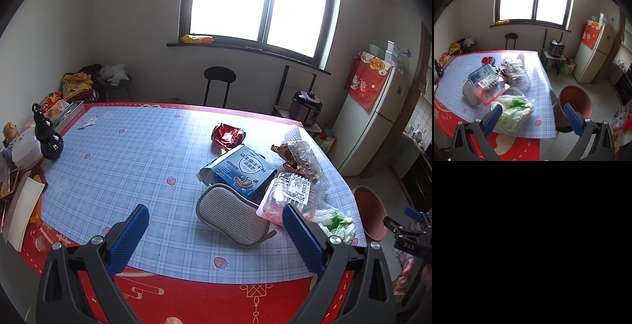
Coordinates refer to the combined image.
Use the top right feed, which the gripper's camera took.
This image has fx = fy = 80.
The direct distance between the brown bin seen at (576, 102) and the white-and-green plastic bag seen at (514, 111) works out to four hundred sixty-six millimetres.
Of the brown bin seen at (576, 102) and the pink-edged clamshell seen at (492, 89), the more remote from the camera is the brown bin.
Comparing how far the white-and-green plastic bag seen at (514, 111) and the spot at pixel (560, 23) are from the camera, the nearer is the white-and-green plastic bag seen at (514, 111).
